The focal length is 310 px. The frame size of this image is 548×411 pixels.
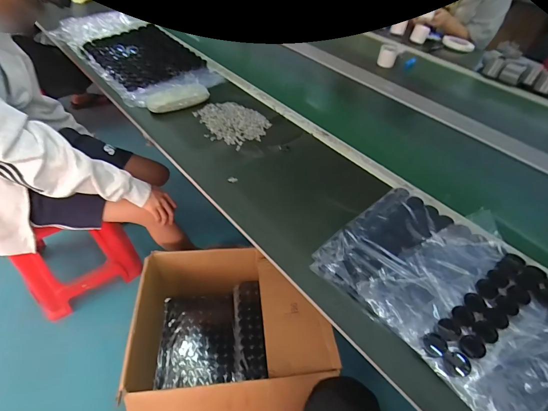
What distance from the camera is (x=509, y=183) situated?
3.443ft

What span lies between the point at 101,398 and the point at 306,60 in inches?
67.28

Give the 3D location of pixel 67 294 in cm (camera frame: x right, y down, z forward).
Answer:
(-70.8, 30.5, 106.5)

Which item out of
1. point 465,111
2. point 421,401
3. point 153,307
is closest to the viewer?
point 421,401

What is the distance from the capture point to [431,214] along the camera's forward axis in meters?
0.577

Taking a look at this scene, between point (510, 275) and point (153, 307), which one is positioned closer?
point (510, 275)

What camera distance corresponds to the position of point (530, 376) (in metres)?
0.392

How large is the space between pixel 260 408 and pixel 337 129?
4.487 ft

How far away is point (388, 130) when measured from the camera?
1518 mm

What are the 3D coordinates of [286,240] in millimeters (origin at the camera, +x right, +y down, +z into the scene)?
(22, 61, 535)

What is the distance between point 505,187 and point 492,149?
147 mm

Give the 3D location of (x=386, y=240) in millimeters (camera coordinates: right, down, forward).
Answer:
(198, 62, 547)

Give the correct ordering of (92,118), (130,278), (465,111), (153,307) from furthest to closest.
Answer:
(92,118) > (465,111) > (130,278) > (153,307)

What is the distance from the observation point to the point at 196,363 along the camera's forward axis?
1016mm

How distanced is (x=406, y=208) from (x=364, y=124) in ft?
3.739

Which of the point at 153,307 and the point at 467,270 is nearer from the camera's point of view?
the point at 467,270

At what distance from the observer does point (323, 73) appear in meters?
1.633

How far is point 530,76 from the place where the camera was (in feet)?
3.566

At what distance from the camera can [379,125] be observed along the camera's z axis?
155.1 cm

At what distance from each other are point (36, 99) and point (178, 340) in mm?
890

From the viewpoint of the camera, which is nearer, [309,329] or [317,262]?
[317,262]

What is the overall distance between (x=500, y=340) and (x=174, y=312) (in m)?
0.985

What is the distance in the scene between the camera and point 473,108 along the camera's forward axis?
1.314 meters
